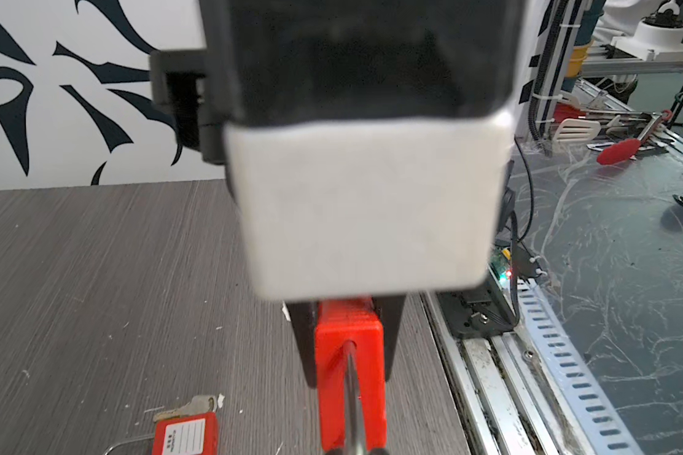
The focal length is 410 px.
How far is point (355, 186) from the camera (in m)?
0.044
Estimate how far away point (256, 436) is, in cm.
34.6
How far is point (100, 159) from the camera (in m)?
0.688
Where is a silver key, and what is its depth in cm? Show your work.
Pixel: (200, 403)
Endpoints: (160, 411), (215, 402)
Apparent size = sqrt((215 - 160)^2 + (411 - 402)^2) = 56 px
Actual size ≈ 4.7 cm
Depth = focal length * actual size / apparent size = 410 * 4.7 / 56 = 34.4 cm
